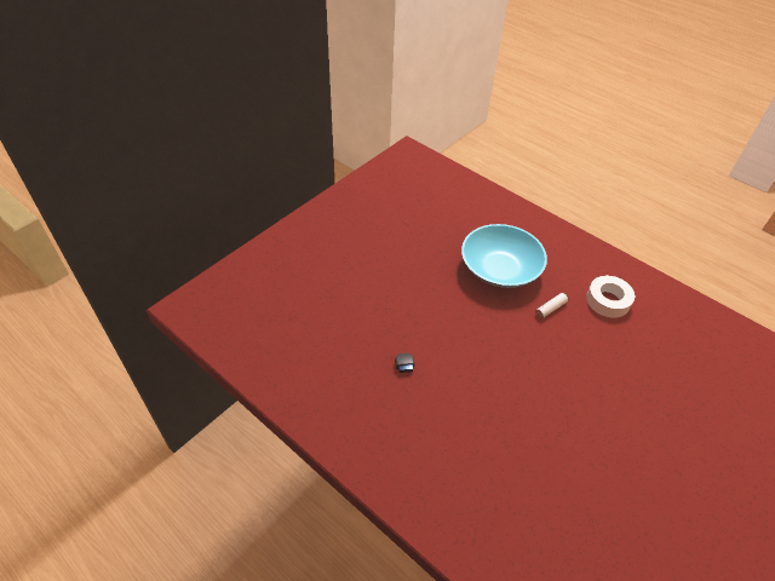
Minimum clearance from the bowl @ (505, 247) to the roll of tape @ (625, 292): 6.6 centimeters
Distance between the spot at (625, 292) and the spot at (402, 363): 32.5 centimeters
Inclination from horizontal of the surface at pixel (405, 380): 0°
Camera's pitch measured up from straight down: 41°
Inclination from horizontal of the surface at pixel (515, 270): 1°
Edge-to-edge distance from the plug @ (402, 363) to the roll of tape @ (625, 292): 26.1 centimeters
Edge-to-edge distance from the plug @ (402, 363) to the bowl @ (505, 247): 14.8 centimeters
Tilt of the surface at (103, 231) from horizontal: 90°
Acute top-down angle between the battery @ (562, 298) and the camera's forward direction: 51°
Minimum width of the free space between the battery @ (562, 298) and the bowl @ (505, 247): 3.4 centimeters
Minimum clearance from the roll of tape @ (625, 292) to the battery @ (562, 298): 2.9 centimeters
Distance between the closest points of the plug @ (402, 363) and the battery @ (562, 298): 18.3 centimeters
